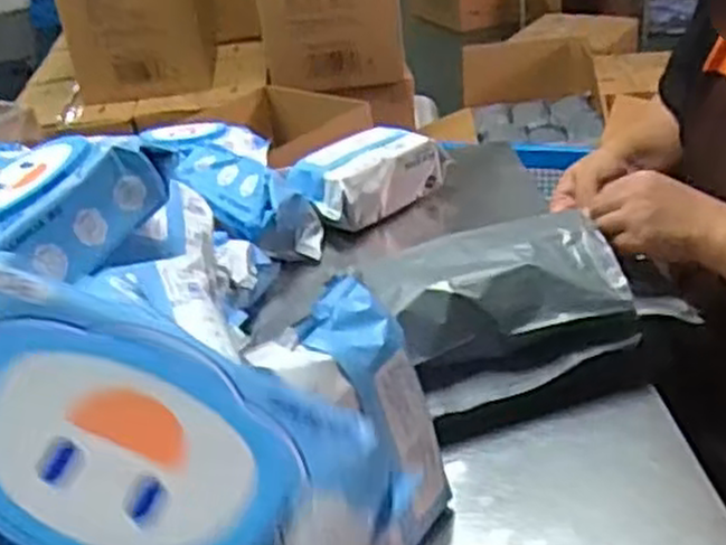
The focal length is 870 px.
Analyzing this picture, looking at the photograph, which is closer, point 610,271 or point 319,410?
point 319,410

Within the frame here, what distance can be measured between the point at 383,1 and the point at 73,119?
0.782 m

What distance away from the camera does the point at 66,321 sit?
0.297 m

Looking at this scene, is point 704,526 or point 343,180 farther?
point 343,180

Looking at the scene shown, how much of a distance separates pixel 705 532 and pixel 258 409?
1.316 feet

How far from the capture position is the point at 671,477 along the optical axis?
624 mm

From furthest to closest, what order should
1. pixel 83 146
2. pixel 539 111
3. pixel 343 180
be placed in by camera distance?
pixel 539 111
pixel 343 180
pixel 83 146

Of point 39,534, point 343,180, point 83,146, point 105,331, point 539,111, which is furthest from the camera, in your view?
point 539,111

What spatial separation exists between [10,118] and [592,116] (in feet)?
4.330

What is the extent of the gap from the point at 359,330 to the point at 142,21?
1.700m

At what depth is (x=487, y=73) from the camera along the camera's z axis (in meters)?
2.205

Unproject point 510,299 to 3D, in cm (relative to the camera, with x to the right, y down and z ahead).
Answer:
(12.0, 2.2, 70.3)

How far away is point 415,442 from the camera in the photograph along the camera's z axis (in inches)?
22.52

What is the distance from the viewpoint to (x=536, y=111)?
7.068ft

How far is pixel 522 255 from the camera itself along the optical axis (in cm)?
71.9

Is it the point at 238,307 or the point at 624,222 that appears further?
the point at 238,307

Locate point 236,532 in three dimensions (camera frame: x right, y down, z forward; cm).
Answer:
(-4.0, 8.3, 28.0)

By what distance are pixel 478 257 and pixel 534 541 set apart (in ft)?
0.794

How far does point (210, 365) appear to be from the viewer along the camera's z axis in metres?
0.305

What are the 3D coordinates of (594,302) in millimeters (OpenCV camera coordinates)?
(188, 25, 703)

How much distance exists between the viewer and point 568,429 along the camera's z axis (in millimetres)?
688

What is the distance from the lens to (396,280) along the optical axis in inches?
28.43

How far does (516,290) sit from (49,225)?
0.358 meters
